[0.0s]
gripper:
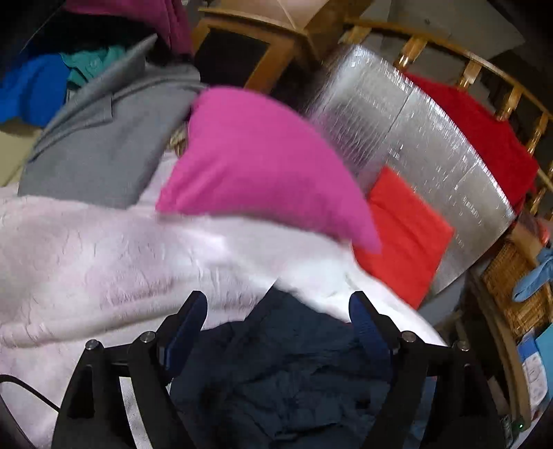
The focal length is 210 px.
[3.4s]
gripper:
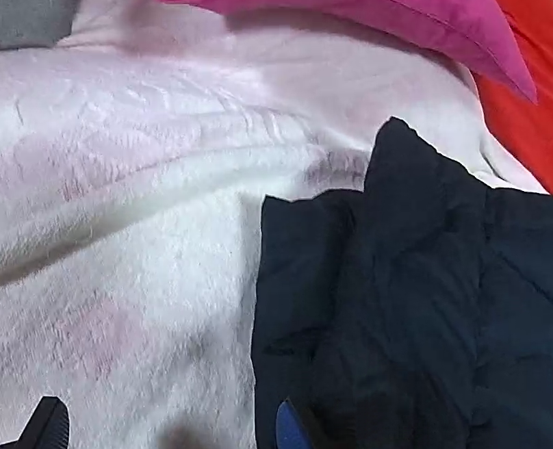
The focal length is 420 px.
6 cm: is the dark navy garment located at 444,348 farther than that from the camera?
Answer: yes
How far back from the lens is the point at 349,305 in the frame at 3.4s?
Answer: approx. 15.7 cm
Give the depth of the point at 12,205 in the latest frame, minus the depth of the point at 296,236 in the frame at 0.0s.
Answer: -19.1 cm
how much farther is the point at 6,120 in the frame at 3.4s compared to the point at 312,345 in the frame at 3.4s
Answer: approx. 5.5 cm
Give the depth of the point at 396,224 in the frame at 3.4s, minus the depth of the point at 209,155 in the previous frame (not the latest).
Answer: -3.2 cm
